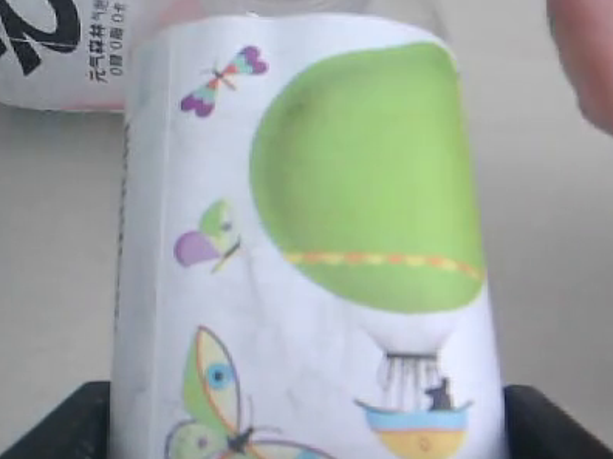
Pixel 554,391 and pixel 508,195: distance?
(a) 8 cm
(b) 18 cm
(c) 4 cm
a

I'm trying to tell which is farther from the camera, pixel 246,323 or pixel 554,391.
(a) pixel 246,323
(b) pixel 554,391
b

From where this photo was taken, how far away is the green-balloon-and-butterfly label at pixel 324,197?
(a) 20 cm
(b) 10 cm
b

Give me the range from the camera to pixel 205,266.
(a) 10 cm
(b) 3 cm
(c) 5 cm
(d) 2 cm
a

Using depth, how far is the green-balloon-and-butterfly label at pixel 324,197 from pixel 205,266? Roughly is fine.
2 cm

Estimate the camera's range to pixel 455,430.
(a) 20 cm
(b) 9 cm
b

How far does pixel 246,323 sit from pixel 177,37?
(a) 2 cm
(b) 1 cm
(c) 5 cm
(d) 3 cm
c

